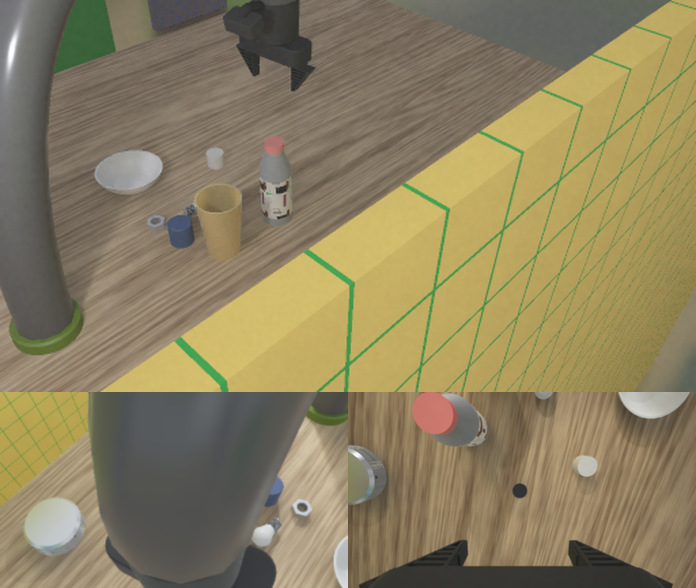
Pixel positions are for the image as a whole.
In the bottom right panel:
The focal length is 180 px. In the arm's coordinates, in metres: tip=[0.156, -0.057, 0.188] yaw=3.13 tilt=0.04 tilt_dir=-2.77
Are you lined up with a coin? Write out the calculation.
Coin: at (520, 490)
Spot straight below the gripper: (514, 487)
Gap right in the image ≈ 0.010 m
Gap up in the image ≈ -0.005 m
Image right, in the arm's axes = (cos(yaw), sin(yaw)) = (cos(3.13), sin(3.13)) = (-1.000, 0.012)
Image up, in the arm's axes = (-sin(yaw), cos(yaw)) = (-0.012, -1.000)
Move = gap right × image right + gap up × image up = 0.010 × (-1.000, 0.012) + (-0.005) × (-0.012, -1.000) = (-0.010, 0.005) m
Target = tip + move = (0.156, -0.057) + (-0.010, 0.005) = (0.146, -0.052) m
Distance to move = √((-0.010)² + 0.005²) = 0.011 m
Lined up (within 0.02 m)? 0.011 < 0.02, so yes
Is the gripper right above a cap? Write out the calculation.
Cap: at (585, 465)
Spot straight below the gripper: (514, 487)
Gap right in the image ≈ 0.108 m
Gap up in the image ≈ 0.039 m
Image right, in the arm's axes = (cos(yaw), sin(yaw)) = (cos(3.13), sin(3.13)) = (-1.000, 0.012)
Image up, in the arm's axes = (-sin(yaw), cos(yaw)) = (-0.012, -1.000)
Move = gap right × image right + gap up × image up = 0.108 × (-1.000, 0.012) + 0.039 × (-0.012, -1.000) = (-0.108, -0.038) m
Target = tip + move = (0.156, -0.057) + (-0.108, -0.038) = (0.048, -0.095) m
Distance to move = √((-0.108)² + (-0.038)²) = 0.114 m
Lined up (within 0.02 m)? 0.114 ≥ 0.02, so no
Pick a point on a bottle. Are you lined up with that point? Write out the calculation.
Bottle: at (447, 418)
Spot straight below the gripper: (514, 487)
Gap right in the image ≈ -0.053 m
Gap up in the image ≈ 0.088 m
Image right, in the arm's axes = (cos(yaw), sin(yaw)) = (cos(3.13), sin(3.13)) = (-1.000, 0.012)
Image up, in the arm's axes = (-sin(yaw), cos(yaw)) = (-0.012, -1.000)
Move = gap right × image right + gap up × image up = -0.053 × (-1.000, 0.012) + 0.088 × (-0.012, -1.000) = (0.052, -0.089) m
Target = tip + move = (0.156, -0.057) + (0.052, -0.089) = (0.208, -0.146) m
Distance to move = √(0.052² + (-0.089)²) = 0.103 m
Lined up (within 0.02 m)? 0.103 ≥ 0.02, so no
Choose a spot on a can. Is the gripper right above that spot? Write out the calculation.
Can: at (364, 475)
Spot straight below the gripper: (514, 487)
Gap right in the image ≈ -0.209 m
Gap up in the image ≈ 0.028 m
Image right, in the arm's axes = (cos(yaw), sin(yaw)) = (cos(3.13), sin(3.13)) = (-1.000, 0.012)
Image up, in the arm's axes = (-sin(yaw), cos(yaw)) = (-0.012, -1.000)
Move = gap right × image right + gap up × image up = -0.209 × (-1.000, 0.012) + 0.028 × (-0.012, -1.000) = (0.209, -0.031) m
Target = tip + move = (0.156, -0.057) + (0.209, -0.031) = (0.365, -0.088) m
Distance to move = √(0.209² + (-0.031)²) = 0.211 m
Lined up (within 0.02 m)? 0.211 ≥ 0.02, so no
